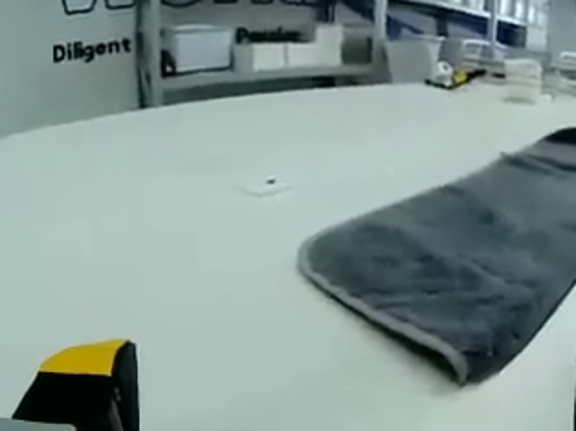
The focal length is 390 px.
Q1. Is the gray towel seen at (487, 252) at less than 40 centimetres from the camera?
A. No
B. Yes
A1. B

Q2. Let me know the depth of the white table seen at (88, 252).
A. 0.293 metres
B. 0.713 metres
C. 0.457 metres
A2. A

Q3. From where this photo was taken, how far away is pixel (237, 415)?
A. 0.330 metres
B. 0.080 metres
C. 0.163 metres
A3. C

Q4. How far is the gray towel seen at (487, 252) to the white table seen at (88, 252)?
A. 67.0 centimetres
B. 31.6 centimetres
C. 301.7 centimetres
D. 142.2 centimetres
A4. B

